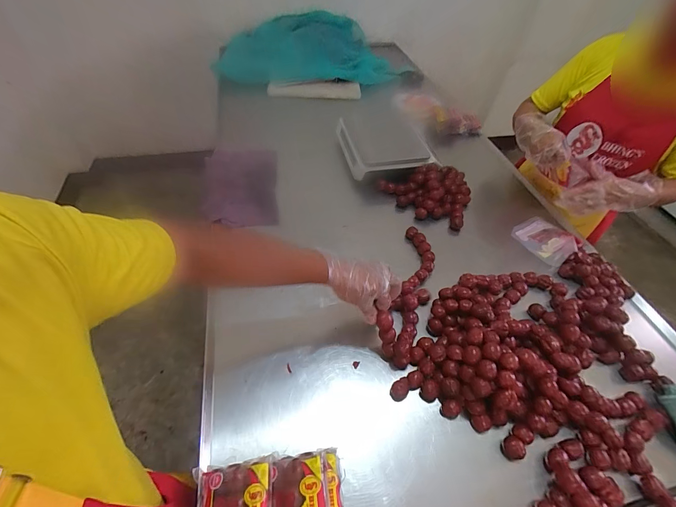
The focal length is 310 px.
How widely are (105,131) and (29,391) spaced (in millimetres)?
1481

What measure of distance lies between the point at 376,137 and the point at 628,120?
0.797m

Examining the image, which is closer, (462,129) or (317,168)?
(317,168)

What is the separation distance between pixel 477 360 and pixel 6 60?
1.726m

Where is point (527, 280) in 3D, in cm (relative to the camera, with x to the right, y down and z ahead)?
(50.3, 7.2, 82.6)

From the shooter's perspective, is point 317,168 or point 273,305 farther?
point 317,168

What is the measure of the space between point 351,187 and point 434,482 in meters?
0.852

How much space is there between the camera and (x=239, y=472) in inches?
18.87

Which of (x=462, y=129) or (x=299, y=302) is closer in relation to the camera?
(x=299, y=302)

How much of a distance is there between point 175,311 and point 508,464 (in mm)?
1429

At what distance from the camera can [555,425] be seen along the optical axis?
1.945 feet

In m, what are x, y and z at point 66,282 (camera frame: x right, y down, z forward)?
(-0.210, 0.022, 0.241)

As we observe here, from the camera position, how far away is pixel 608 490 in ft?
1.713

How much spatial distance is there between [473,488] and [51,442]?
2.049ft

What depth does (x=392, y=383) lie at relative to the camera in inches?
25.64

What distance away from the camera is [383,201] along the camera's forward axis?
1.046m

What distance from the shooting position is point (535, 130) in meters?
0.899

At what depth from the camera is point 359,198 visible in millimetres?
1079

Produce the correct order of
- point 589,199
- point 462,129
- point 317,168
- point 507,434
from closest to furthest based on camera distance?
point 507,434 < point 589,199 < point 317,168 < point 462,129

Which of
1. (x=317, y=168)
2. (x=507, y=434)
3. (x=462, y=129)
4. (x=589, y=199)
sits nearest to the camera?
(x=507, y=434)

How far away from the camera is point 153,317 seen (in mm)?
1471

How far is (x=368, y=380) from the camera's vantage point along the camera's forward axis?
2.161 ft

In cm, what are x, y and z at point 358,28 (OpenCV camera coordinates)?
(9.6, -104.2, 144.3)
